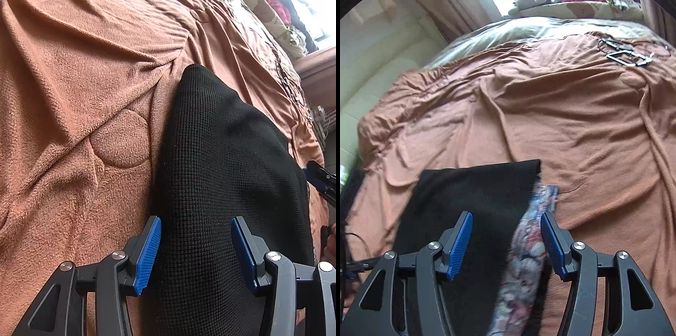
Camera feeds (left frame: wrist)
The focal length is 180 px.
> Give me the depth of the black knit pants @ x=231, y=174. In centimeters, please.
15.1 centimeters
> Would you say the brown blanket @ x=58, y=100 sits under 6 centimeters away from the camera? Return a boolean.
false
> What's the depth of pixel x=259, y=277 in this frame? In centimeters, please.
6.1 centimeters
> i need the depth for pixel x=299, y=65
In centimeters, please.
106.8 centimeters
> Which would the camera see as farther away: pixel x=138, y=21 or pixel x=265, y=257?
pixel x=138, y=21
